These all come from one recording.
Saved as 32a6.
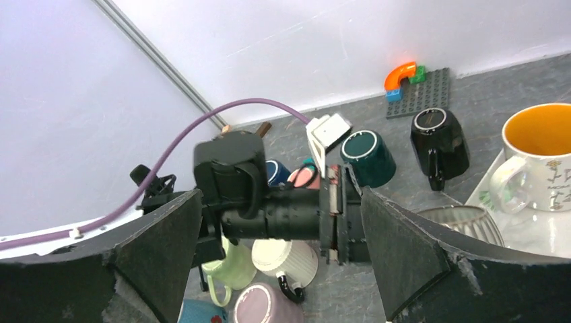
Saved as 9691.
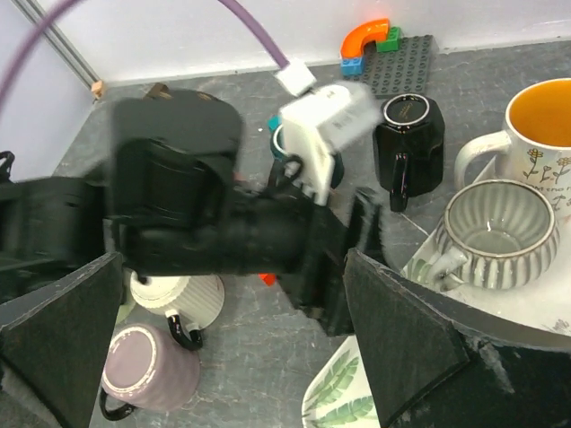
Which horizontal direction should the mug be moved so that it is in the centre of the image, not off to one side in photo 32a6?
Left.
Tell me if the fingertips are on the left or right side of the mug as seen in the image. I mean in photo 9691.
Left.
